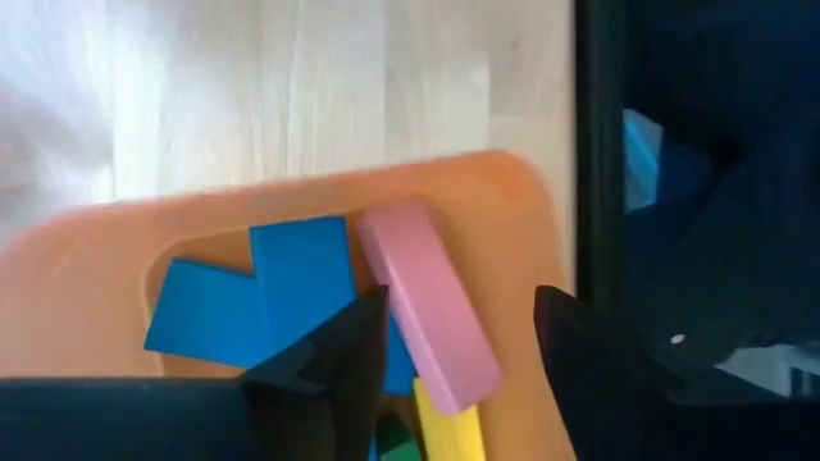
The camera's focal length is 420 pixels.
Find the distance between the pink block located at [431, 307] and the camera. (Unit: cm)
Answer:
~13.2 centimetres
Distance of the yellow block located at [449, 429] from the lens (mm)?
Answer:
~143 millimetres
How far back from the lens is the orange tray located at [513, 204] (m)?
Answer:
~0.175 metres
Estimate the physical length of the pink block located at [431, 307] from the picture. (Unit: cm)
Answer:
~6.8 centimetres
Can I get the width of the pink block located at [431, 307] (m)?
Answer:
~0.025 metres
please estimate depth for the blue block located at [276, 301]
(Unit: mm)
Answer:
~119 millimetres
